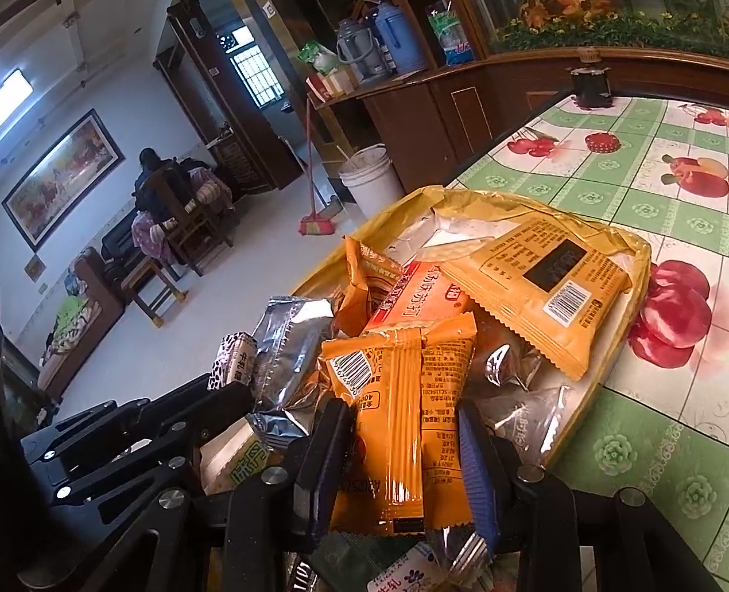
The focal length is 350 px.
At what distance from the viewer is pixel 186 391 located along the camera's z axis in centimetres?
16.3

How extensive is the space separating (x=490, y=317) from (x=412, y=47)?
1.531 meters

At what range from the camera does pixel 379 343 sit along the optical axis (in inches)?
5.36

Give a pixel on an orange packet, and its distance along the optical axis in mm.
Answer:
[401, 381], 119 mm

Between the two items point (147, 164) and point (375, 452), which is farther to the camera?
point (147, 164)

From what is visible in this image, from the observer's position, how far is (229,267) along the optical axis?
2676 millimetres

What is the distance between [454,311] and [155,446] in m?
0.142

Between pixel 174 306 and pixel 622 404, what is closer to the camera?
pixel 622 404

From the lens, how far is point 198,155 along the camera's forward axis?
4241 mm

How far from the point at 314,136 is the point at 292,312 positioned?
224.0 cm

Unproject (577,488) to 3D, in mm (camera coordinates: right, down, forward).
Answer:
(92, 84, 117)

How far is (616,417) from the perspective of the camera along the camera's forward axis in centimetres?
12.9

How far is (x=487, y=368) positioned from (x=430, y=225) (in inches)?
6.51

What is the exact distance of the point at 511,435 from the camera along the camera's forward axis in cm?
10.8

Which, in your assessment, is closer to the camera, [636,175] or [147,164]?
[636,175]

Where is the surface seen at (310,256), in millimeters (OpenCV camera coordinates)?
(-329, -238, 2115)

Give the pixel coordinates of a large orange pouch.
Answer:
(544,283)

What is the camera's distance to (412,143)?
4.901 feet

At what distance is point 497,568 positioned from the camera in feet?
0.357
